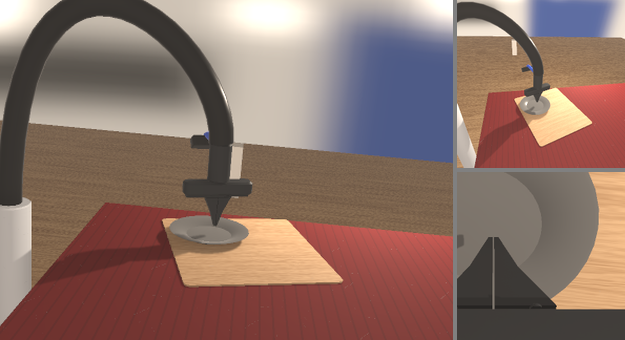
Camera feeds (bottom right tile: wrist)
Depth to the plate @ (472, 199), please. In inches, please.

~6.5 in

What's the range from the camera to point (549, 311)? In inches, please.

~4.0 in

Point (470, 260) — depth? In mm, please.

~194 mm

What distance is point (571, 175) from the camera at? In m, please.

~0.157 m

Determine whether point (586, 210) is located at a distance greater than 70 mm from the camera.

Yes

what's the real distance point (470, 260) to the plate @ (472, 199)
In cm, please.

~5.1 cm

